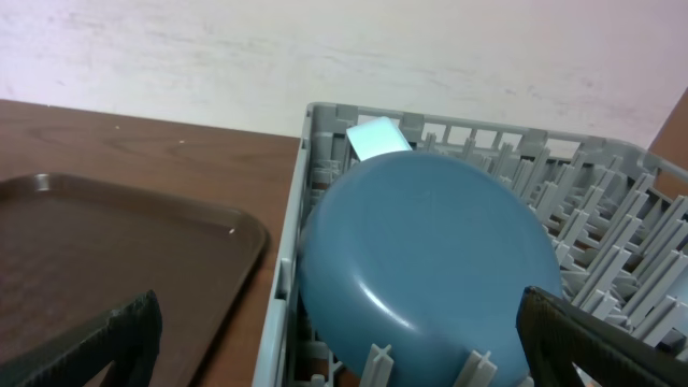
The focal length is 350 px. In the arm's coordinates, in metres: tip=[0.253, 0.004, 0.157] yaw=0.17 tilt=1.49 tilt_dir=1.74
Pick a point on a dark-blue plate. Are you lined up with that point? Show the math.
Dark-blue plate: pixel (430, 258)
Spot straight below the gripper: below the image
Offset right in the image ≈ 0.061 m
Offset up in the image ≈ 0.103 m
Image right, in the arm's axes = (cos(yaw), sin(yaw)) = (cos(0.17), sin(0.17)) = (0.986, 0.169)
Image up, in the arm's axes = (-sin(yaw), cos(yaw)) = (-0.169, 0.986)
Move = offset right × image right + offset up × image up = 0.061 × (0.986, 0.169) + 0.103 × (-0.169, 0.986) = (0.043, 0.112) m
New position = tip + move = (0.253, 0.004) + (0.043, 0.112) = (0.296, 0.116) m
Length of the move = √(0.043² + 0.112²) = 0.120 m
Lined up (within 0.02 m)? 0.120 ≥ 0.02, so no
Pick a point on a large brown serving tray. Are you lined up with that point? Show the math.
Large brown serving tray: pixel (109, 247)
Spot straight below the gripper: below the image
Offset right in the image ≈ -0.207 m
Offset up in the image ≈ 0.192 m
Image right, in the arm's axes = (cos(yaw), sin(yaw)) = (cos(0.17), sin(0.17)) = (0.986, 0.169)
Image up, in the arm's axes = (-sin(yaw), cos(yaw)) = (-0.169, 0.986)
Move = offset right × image right + offset up × image up = -0.207 × (0.986, 0.169) + 0.192 × (-0.169, 0.986) = (-0.237, 0.154) m
New position = tip + move = (0.253, 0.004) + (-0.237, 0.154) = (0.016, 0.158) m
Length of the move = √((-0.237)² + 0.154²) = 0.283 m
Lined up (within 0.02 m)? 0.283 ≥ 0.02, so no
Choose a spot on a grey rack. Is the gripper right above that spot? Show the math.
Grey rack: pixel (299, 204)
Spot straight below the gripper: below the image
Offset right in the image ≈ -0.026 m
Offset up in the image ≈ 0.160 m
Image right, in the arm's axes = (cos(yaw), sin(yaw)) = (cos(0.17), sin(0.17)) = (0.986, 0.169)
Image up, in the arm's axes = (-sin(yaw), cos(yaw)) = (-0.169, 0.986)
Move = offset right × image right + offset up × image up = -0.026 × (0.986, 0.169) + 0.160 × (-0.169, 0.986) = (-0.053, 0.153) m
New position = tip + move = (0.253, 0.004) + (-0.053, 0.153) = (0.200, 0.157) m
Length of the move = √((-0.053)² + 0.153²) = 0.162 m
Lined up (within 0.02 m)? 0.162 ≥ 0.02, so no
